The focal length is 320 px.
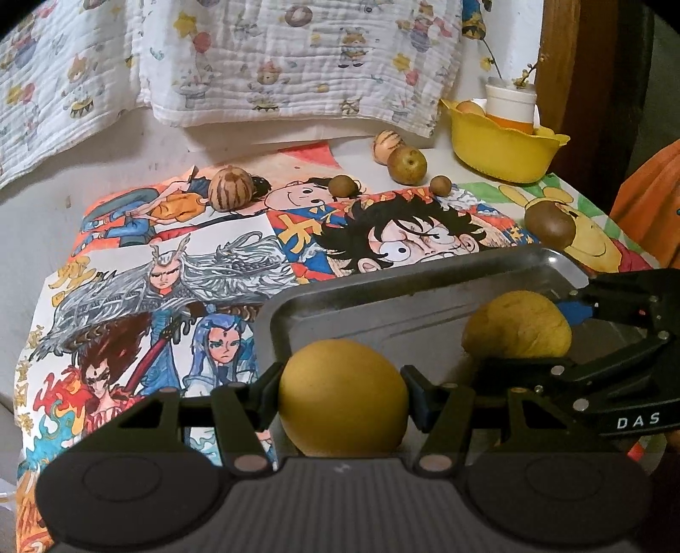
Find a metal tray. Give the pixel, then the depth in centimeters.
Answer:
[383, 294], 23.6 centimeters

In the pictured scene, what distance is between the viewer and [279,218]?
0.308m

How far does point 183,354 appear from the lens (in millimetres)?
183

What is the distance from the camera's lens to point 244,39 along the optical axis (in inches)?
10.53

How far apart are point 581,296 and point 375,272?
6.08 inches

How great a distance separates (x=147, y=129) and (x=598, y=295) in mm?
505

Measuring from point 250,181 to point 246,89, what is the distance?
0.125m

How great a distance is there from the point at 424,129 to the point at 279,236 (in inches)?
13.58

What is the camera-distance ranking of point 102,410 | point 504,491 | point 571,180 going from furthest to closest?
point 571,180, point 102,410, point 504,491

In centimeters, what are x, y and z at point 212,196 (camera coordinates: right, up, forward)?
(-14.1, 10.6, 30.8)

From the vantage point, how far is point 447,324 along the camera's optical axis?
219 mm

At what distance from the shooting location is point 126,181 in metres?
0.345

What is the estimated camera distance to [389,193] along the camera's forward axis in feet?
1.189

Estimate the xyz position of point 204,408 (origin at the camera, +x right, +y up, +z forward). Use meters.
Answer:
(-0.045, -0.036, 0.089)

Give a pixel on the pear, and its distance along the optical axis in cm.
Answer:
(517,326), 15.2 cm

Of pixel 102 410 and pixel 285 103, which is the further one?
pixel 285 103

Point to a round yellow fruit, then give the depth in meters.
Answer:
(342, 396), 0.111 meters

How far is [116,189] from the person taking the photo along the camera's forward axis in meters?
0.342

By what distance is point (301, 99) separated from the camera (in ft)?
1.182

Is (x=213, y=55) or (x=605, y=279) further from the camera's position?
(x=213, y=55)
